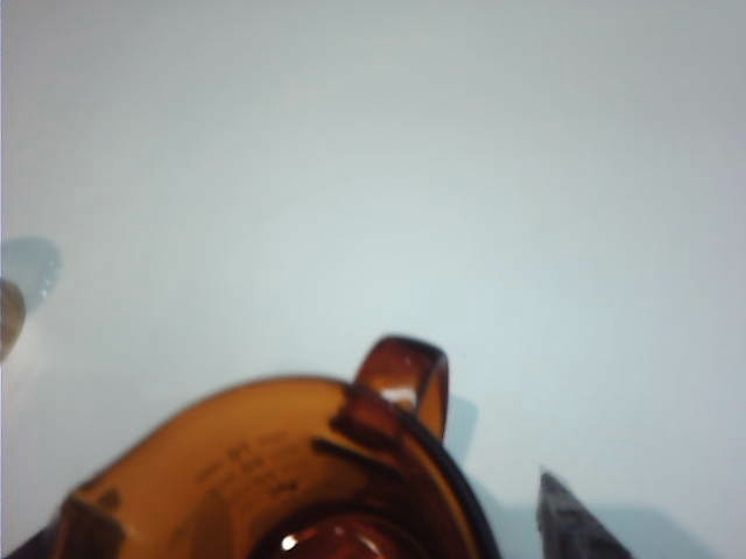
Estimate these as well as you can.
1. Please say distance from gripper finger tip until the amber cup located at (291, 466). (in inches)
0.3 in
